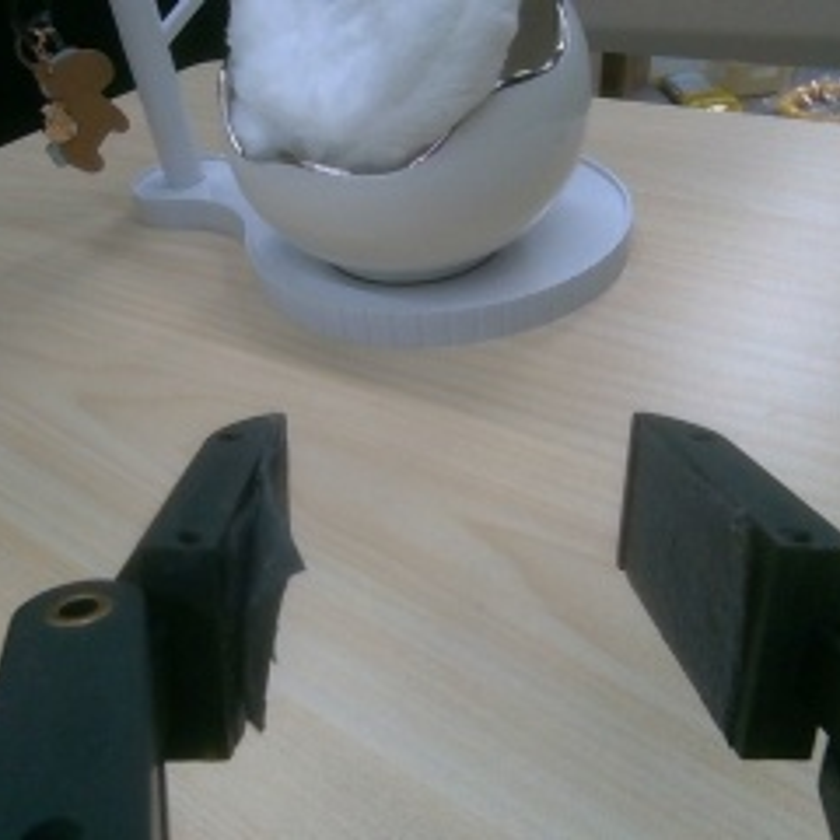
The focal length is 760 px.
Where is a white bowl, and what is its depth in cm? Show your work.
Location: (411, 222)
Opposite edges: (285, 233), (590, 92)
Apparent span = sqrt((590 - 285)^2 + (233 - 92)^2) = 336 px
Actual span ≈ 11.4 cm
Depth = focal length * actual span / apparent span = 760 * 11.4 / 336 = 25.8 cm
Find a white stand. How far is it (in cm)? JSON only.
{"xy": [551, 271], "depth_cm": 28.9}
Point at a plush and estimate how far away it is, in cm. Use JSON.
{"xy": [358, 75], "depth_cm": 23.2}
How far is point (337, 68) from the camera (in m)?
0.240
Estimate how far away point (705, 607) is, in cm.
8.2
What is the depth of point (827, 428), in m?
0.230
